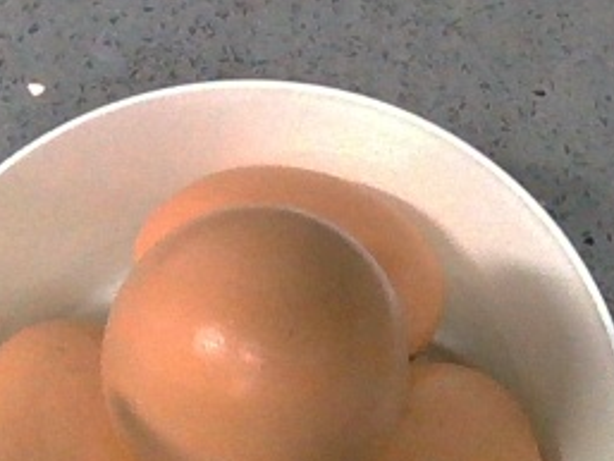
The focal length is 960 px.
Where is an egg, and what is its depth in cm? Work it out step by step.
Pixel: (254, 342)
Opposite edges: (133, 446), (378, 271)
Apparent size = √((378 - 133)² + (446 - 271)²) = 301 px
Real size ≈ 3.8 cm
Distance from the camera = focal length × real size / apparent size = 960 × 3.8 / 301 = 12.1 cm
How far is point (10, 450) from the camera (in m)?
0.14
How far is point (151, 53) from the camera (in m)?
0.24
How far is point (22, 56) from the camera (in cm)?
24.0
